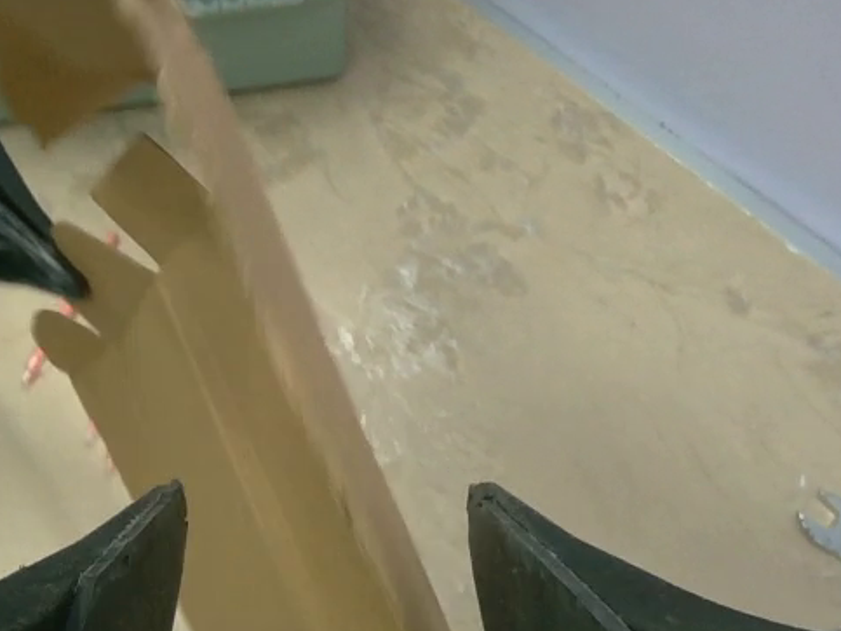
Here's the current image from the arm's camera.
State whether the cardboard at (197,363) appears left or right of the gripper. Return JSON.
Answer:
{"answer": "left"}
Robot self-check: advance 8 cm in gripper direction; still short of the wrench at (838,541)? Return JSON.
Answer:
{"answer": true}
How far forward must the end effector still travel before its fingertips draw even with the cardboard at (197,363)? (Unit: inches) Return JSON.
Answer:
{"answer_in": 5.3}
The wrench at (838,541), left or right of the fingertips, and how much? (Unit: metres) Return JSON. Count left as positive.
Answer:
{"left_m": -0.308}
